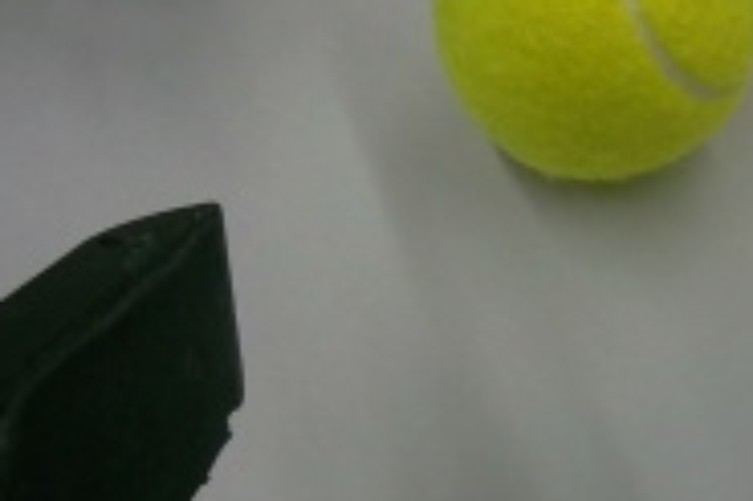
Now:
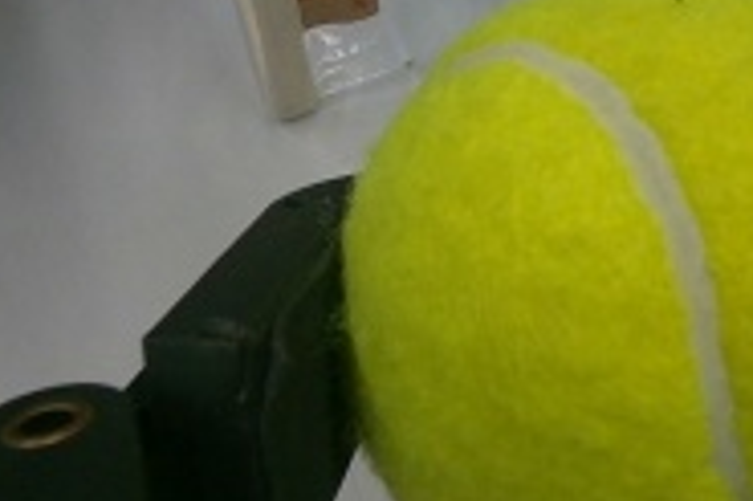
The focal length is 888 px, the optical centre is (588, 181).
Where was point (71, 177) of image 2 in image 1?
out of view
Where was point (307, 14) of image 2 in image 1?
out of view
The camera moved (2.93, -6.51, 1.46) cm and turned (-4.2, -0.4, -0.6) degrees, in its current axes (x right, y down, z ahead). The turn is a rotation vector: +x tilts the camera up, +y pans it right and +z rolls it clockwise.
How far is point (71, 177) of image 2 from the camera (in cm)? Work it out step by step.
In image 1: out of view, so can't triangulate
Depth ≈ 20.8 cm
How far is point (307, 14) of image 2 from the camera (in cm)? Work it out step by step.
In image 1: out of view, so can't triangulate
Depth ≈ 19.5 cm
